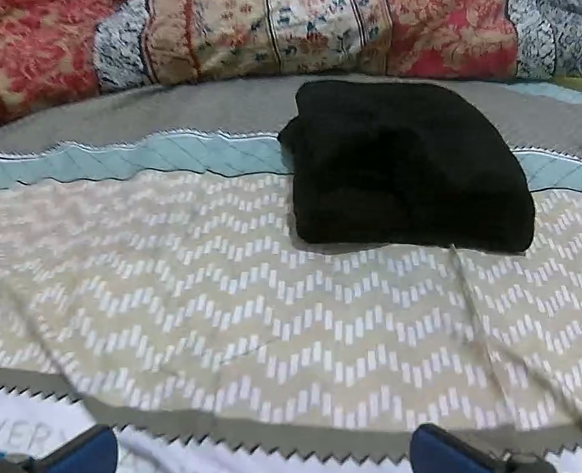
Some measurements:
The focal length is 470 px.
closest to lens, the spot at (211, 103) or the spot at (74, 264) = spot at (74, 264)
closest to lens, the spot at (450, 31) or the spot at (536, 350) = spot at (536, 350)
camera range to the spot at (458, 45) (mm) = 619
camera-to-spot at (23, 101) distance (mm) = 596
